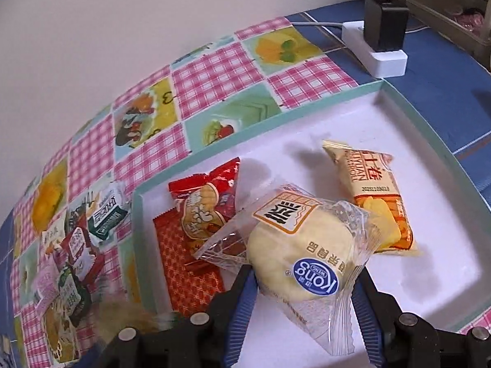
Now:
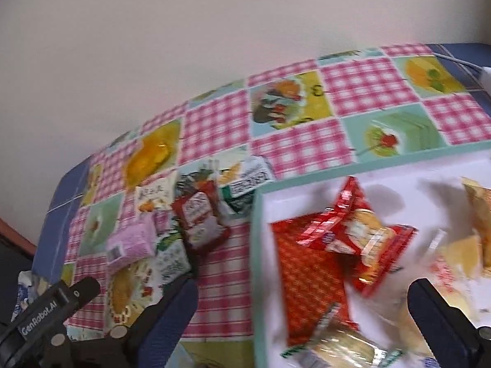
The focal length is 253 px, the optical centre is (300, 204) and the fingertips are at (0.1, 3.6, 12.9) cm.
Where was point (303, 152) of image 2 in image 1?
[150, 166]
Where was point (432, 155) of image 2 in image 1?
[251, 133]
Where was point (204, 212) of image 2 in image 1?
[81, 245]
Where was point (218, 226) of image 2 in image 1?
[90, 256]
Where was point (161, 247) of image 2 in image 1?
[61, 284]
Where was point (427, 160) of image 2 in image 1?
[245, 141]
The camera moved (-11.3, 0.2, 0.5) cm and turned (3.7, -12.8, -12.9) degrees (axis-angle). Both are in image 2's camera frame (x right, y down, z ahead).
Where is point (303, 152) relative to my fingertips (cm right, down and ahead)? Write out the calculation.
Match in image 1: (150, 166)
Lens distortion: too large to triangulate
Depth ≈ 30.9 cm
Right of the camera = (x − centre x) × depth ÷ focal length = (303 − 300) × 30.9 ÷ 253 = 0.4 cm
Down from the camera = (y − centre y) × depth ÷ focal length = (152 − 204) × 30.9 ÷ 253 = -6.4 cm
From the fingertips = (right, down, depth) − fingertips = (0.4, -6.4, 30.9) − (0.1, 3.6, 12.9) = (0.3, -10.0, 18.0) cm
Between the fingers? no
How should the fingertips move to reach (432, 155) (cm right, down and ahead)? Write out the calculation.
Match in image 1: (251, 133)
Lens distortion: too large to triangulate
Depth ≈ 23.4 cm
Right of the camera ≈ 13.8 cm
Down from the camera ≈ -5.2 cm
From the fingertips = (right, down, depth) − fingertips = (13.8, -5.2, 23.4) − (0.1, 3.6, 12.9) = (13.7, -8.8, 10.5) cm
Between the fingers? no
